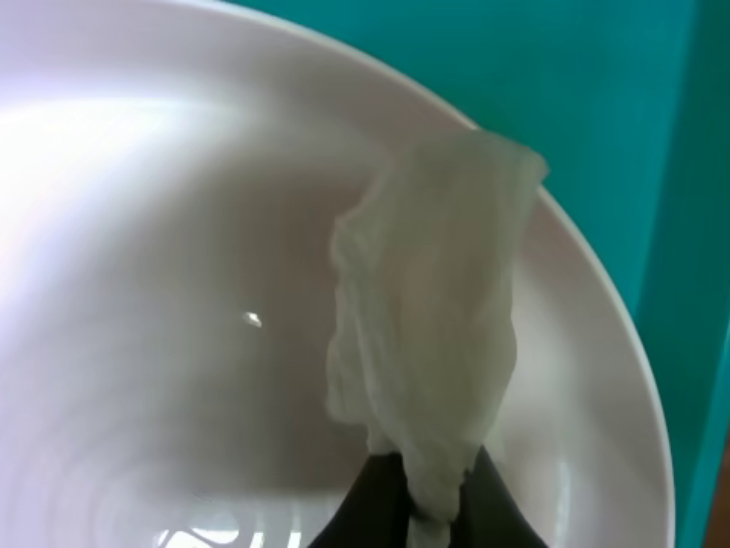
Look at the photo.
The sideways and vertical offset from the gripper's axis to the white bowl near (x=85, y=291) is 6.0 centimeters left and 3.2 centimeters up.
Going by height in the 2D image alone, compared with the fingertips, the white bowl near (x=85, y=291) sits higher.
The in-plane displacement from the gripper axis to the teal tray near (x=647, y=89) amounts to 4.3 centimeters right and 6.4 centimeters up.
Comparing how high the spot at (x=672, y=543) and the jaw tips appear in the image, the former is lower.
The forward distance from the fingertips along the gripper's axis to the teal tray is 3.2 centimeters.
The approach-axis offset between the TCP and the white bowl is 0.5 centimeters.
